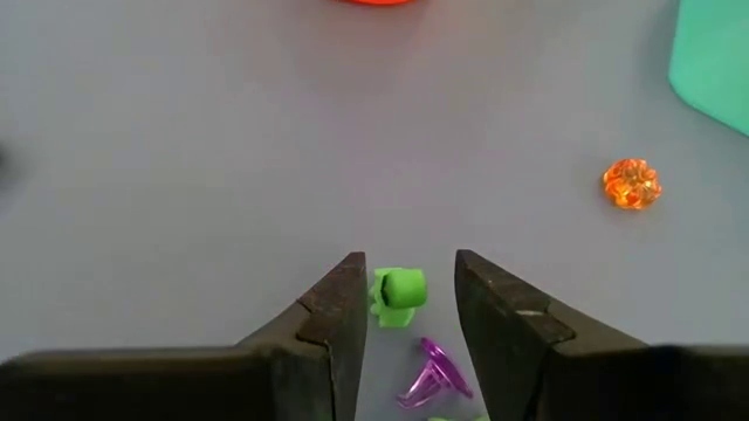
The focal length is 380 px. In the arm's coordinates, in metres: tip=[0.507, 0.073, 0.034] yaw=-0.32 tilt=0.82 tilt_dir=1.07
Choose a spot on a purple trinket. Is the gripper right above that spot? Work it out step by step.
Purple trinket: pixel (432, 373)
Going straight down, the gripper lands at: (386, 296)
Offset right in the image: about 0.015 m
Offset up in the image: about -0.026 m
Image right, in the arm's axes = (cos(yaw), sin(yaw)) = (cos(-0.32), sin(-0.32)) = (0.949, -0.315)
Image up, in the arm's axes = (-sin(yaw), cos(yaw)) = (0.315, 0.949)
Move = offset right * image right + offset up * image up = 0.015 * (0.949, -0.315) + (-0.026) * (0.315, 0.949) = (0.006, -0.029) m
Target = tip + move = (0.507, 0.073) + (0.006, -0.029) = (0.513, 0.044) m
Length of the move = sqrt(0.006^2 + (-0.029)^2) = 0.030 m
Lined up (within 0.02 m)? 0.030 >= 0.02, so no
